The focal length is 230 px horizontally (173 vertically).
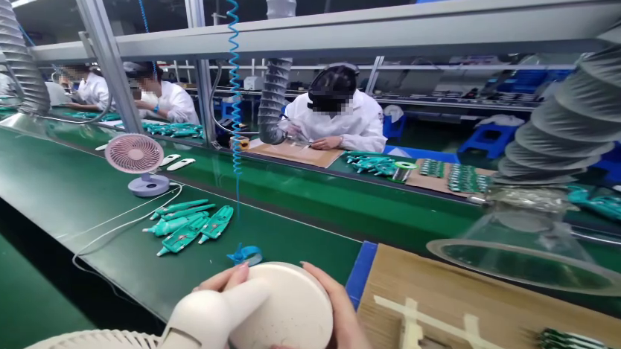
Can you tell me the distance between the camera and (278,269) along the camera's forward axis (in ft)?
0.708

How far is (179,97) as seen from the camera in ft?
4.593

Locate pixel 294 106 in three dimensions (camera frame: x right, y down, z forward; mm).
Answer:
(-94, -471, 1268)

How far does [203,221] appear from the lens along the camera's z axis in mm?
492

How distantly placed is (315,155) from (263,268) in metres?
0.851

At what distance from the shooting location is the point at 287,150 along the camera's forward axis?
3.457 ft

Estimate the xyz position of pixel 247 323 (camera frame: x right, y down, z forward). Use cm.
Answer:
(-5.8, 18.5, 19.8)

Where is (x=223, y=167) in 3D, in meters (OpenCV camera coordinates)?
(-0.418, -0.045, 1.063)

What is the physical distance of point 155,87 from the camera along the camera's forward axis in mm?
1344

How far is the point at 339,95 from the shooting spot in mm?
1015

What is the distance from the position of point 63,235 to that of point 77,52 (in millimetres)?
870

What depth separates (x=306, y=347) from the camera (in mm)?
192

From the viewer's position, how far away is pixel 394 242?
1.973 ft

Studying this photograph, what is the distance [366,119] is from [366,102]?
0.101m

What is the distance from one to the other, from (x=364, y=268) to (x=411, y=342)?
0.473 ft

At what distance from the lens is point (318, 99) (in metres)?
1.049
